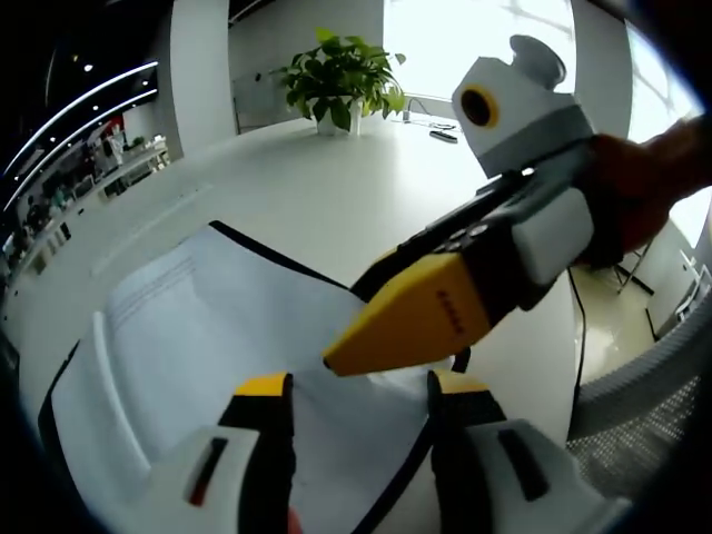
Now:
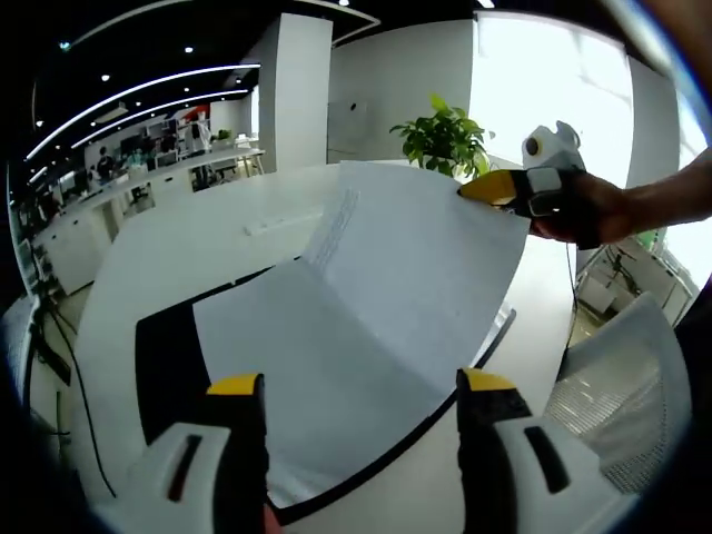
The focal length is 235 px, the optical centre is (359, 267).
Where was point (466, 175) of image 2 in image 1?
[372, 112]
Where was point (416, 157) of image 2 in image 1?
[302, 105]
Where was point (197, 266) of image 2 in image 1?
out of view
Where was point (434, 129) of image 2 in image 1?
[323, 66]
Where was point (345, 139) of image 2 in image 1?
[257, 112]
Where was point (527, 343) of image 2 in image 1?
hidden
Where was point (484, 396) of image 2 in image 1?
on the gripper
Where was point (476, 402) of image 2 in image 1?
on the gripper
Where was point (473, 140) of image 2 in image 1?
[375, 68]
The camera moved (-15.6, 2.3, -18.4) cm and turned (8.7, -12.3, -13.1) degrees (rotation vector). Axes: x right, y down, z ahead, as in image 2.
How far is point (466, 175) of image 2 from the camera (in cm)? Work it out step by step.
Same point in image 1: (372, 112)
Lens distortion: too large to triangulate
Depth ≈ 84.2 cm
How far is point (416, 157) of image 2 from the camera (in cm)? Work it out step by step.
Same point in image 1: (302, 105)
Lens distortion: too large to triangulate
Depth ≈ 81.0 cm
